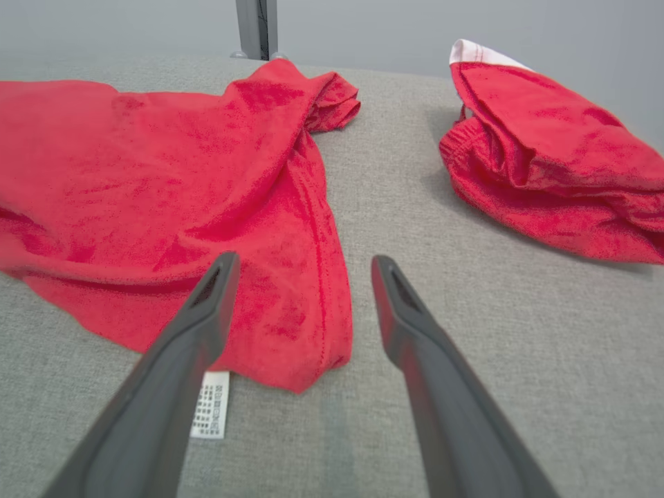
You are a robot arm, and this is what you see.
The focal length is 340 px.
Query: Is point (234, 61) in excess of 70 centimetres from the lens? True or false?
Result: False
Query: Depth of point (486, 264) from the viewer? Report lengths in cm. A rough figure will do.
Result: 21 centimetres
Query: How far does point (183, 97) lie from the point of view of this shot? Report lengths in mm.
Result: 252 millimetres
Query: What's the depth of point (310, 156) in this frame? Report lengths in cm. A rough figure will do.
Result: 23 centimetres
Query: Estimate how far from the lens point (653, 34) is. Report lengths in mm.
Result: 557 millimetres
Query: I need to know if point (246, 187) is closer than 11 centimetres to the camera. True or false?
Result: False
